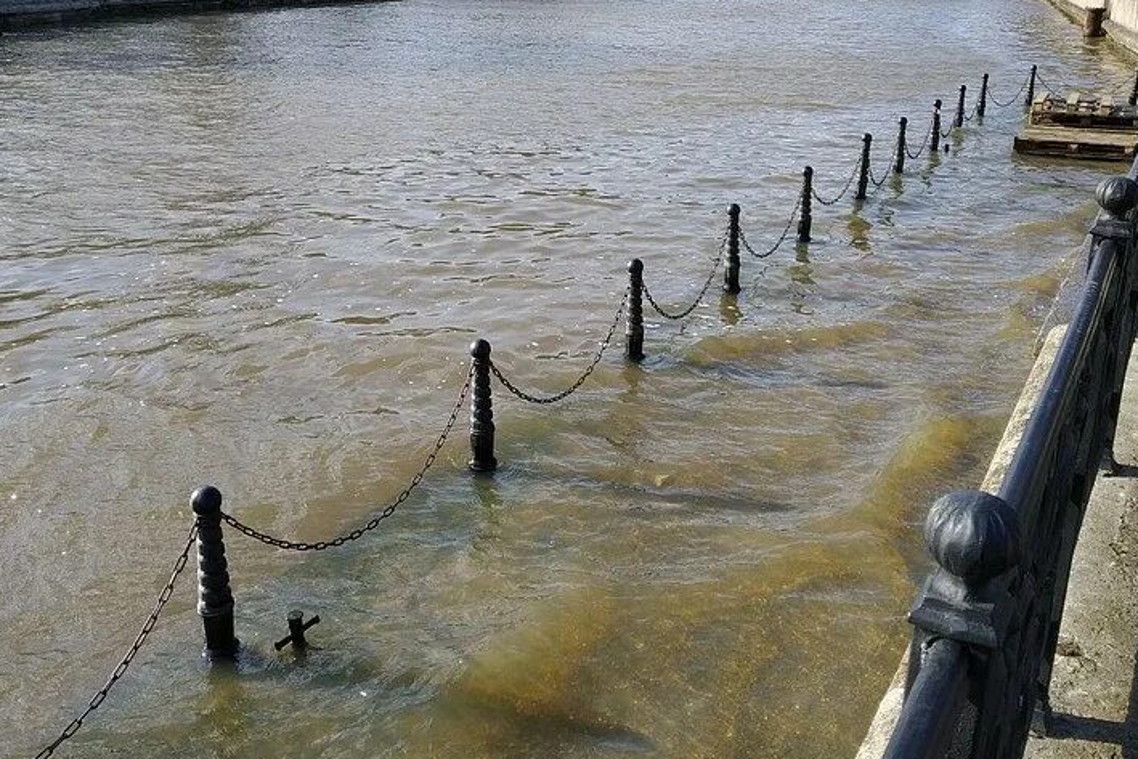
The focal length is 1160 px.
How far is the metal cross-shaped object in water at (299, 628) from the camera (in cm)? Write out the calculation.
Endpoints: (299, 610), (279, 652)
True span ~ 24.7 cm
Apparent span = sqrt((299 - 279)**2 + (652 - 610)**2) = 47 px
Depth = focal length * true span / apparent span = 1160 * 24.7 / 47 = 609.6 cm
